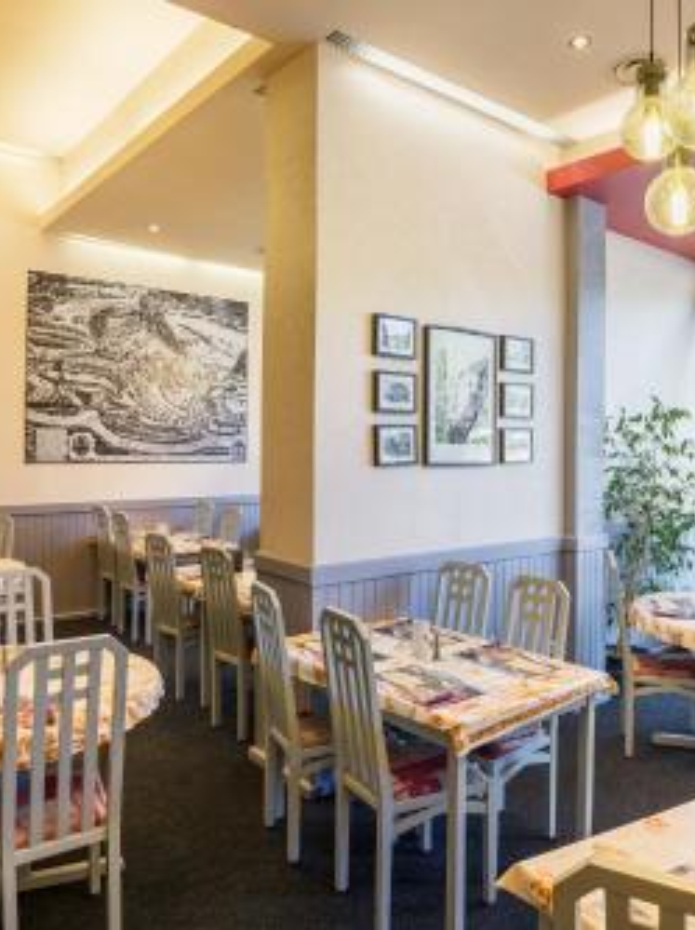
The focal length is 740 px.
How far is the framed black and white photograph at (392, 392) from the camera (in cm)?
368.3
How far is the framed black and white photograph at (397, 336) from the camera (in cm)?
367.2
